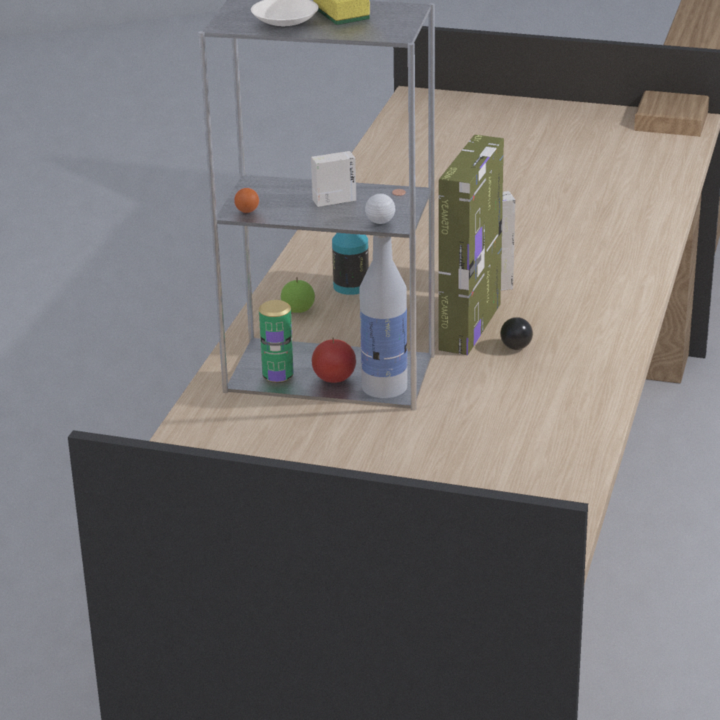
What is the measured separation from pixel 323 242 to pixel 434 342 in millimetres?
490

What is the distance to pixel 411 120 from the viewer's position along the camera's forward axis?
278.0cm

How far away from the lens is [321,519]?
2.63 m

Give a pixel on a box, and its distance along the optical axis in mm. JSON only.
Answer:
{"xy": [333, 178], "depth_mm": 2958}

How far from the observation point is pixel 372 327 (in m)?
3.00

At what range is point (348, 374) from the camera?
3.08 metres

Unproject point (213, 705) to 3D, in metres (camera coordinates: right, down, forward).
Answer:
(-0.227, 0.535, 2.868)

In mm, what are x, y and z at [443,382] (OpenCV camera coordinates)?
(140, 38, 3113)

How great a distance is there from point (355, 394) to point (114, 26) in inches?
145.08

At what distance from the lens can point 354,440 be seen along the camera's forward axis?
2.96 metres

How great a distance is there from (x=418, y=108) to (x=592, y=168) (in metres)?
0.49

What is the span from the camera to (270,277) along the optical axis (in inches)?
136.01

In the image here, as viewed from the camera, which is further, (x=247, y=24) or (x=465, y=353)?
(x=465, y=353)

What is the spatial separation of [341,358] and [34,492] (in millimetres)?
1151

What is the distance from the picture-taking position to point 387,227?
290.3 cm

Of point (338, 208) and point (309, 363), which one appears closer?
point (338, 208)

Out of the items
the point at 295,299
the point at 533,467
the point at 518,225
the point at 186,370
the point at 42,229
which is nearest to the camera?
the point at 533,467

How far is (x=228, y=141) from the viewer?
555.8 centimetres
